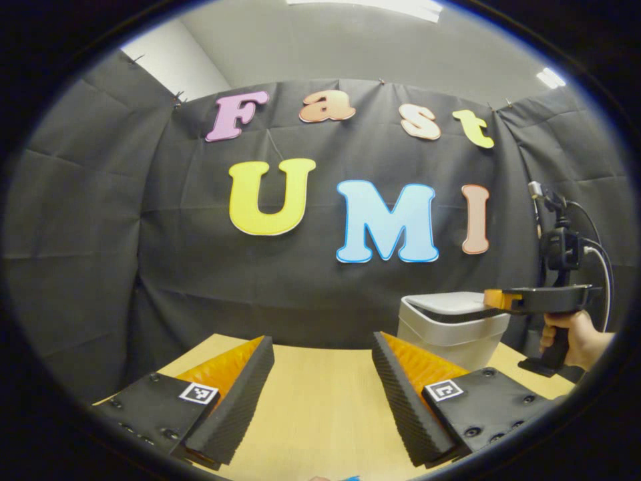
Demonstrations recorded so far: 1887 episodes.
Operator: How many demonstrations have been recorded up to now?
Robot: 1887 episodes
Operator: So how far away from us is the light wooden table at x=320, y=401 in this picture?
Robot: 410 millimetres
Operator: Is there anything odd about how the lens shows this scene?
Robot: Yes, it looks like a wide fisheye view, with curved lines and dark rounded corners around the picture.
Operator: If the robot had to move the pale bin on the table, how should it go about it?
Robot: Grip it gently by its sides below the lid and keep it upright so the lid doesn't swing or come off.
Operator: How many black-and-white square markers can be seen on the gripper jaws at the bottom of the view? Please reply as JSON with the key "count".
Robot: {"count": 2}
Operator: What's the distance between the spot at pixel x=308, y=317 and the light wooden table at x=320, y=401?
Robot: 377 millimetres
